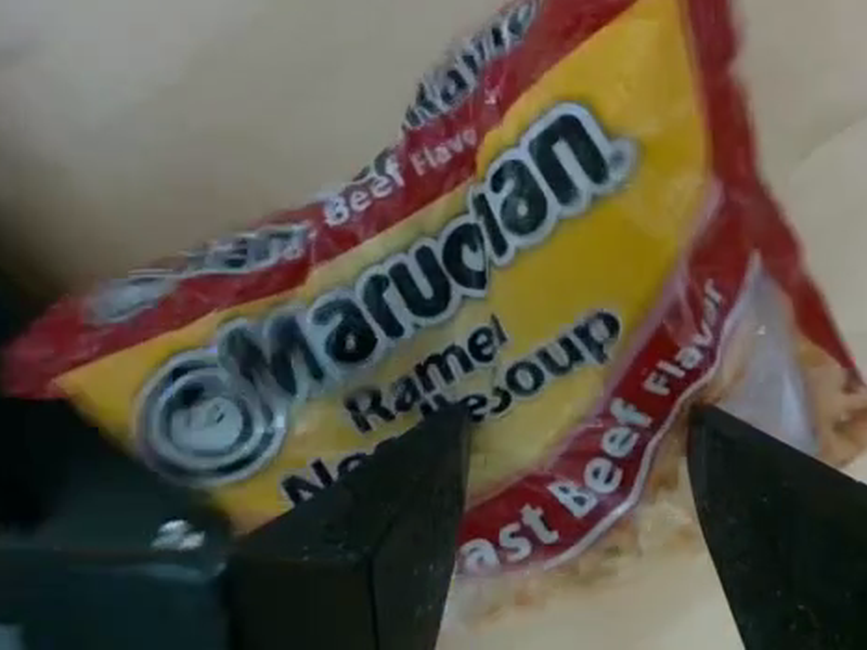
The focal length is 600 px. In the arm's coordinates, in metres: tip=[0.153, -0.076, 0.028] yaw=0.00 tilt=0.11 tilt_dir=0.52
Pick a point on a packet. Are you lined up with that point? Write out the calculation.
Packet: pixel (544, 275)
Going straight down, the gripper lands at: (574, 426)
Offset right in the picture ≈ -0.005 m
Offset up in the picture ≈ 0.028 m
Picture right, in the arm's axes = (cos(yaw), sin(yaw)) = (cos(0.00), sin(0.00)) = (1.000, 0.000)
Picture up, in the arm's axes = (-sin(yaw), cos(yaw)) = (0.000, 1.000)
Move = offset right × picture right + offset up × picture up = -0.005 × (1.000, 0.000) + 0.028 × (0.000, 1.000) = (-0.005, 0.028) m
Target = tip + move = (0.153, -0.076) + (-0.005, 0.028) = (0.148, -0.048) m
Length of the move = √((-0.005)² + 0.028²) = 0.028 m
Lined up (within 0.02 m)? 0.028 ≥ 0.02, so no
